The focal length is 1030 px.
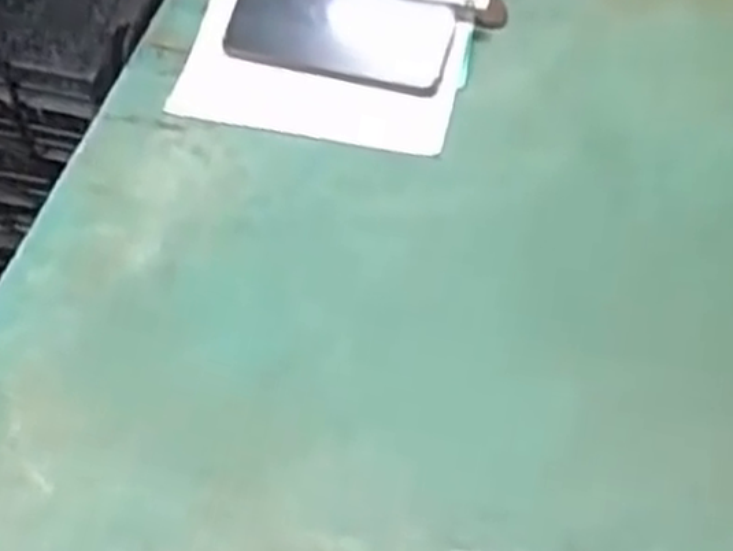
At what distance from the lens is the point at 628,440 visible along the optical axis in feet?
1.911

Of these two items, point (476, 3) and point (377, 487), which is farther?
point (476, 3)

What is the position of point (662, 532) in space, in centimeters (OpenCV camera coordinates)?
(15.5, 13.5, 54.1)

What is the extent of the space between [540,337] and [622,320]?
2.10 inches

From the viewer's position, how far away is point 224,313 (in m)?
0.616

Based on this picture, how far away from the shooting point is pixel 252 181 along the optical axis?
2.286 ft

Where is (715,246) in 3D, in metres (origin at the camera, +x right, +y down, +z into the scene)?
(0.224, -0.019, 0.658)

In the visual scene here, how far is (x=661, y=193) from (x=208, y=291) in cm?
30.2

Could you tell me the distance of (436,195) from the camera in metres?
0.683

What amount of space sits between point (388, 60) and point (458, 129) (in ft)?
0.266

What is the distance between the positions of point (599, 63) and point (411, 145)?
15.9cm

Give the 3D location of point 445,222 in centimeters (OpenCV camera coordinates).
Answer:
(5.2, -3.4, 66.8)

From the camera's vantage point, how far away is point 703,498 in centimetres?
55.4

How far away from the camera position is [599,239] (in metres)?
0.659

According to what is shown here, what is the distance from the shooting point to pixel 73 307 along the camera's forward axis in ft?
1.977

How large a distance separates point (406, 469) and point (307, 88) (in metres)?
0.308

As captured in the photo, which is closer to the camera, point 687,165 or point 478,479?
point 478,479

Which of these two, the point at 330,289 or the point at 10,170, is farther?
the point at 10,170

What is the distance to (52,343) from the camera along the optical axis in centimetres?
58.6

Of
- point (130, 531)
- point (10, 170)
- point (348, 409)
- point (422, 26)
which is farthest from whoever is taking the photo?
point (10, 170)

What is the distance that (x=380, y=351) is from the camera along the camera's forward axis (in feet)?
2.012

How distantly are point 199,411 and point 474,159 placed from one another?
10.24 inches

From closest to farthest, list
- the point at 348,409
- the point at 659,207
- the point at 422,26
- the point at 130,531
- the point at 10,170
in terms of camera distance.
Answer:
the point at 130,531
the point at 348,409
the point at 659,207
the point at 422,26
the point at 10,170
